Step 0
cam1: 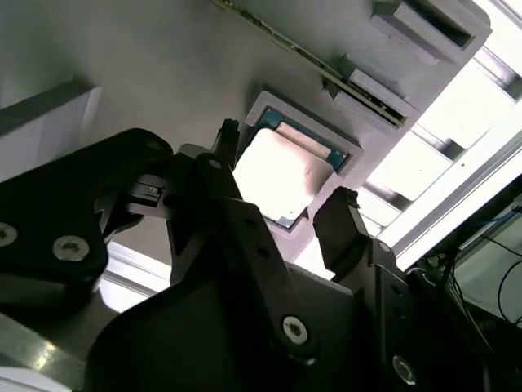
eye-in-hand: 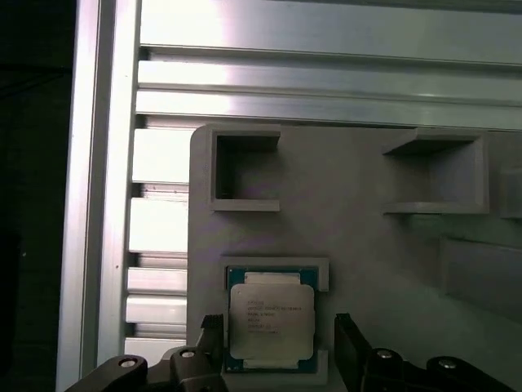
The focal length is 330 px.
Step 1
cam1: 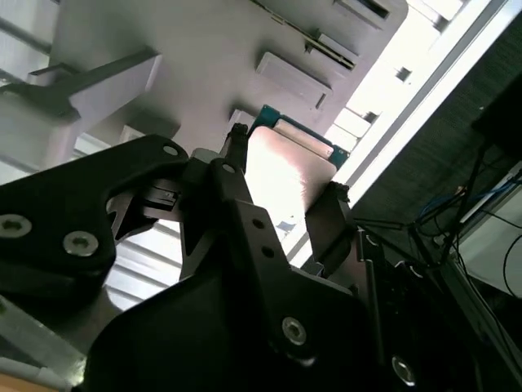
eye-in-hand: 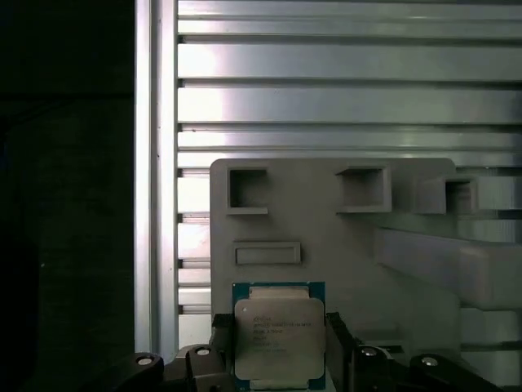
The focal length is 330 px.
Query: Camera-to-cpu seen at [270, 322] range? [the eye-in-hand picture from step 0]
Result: 16.1 centimeters
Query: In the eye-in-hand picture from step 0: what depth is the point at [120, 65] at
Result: 18.7 centimeters
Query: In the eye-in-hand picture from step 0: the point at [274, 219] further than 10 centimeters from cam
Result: yes
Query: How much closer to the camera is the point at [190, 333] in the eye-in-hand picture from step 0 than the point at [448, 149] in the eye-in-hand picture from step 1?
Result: 12.4 centimeters
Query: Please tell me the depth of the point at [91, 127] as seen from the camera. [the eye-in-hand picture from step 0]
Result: 18.5 centimeters
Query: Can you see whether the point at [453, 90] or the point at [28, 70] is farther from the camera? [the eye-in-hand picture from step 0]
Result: the point at [28, 70]
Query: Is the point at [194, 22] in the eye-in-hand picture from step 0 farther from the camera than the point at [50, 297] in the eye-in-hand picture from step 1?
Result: no
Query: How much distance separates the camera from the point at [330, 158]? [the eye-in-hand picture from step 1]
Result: 28.3 centimeters
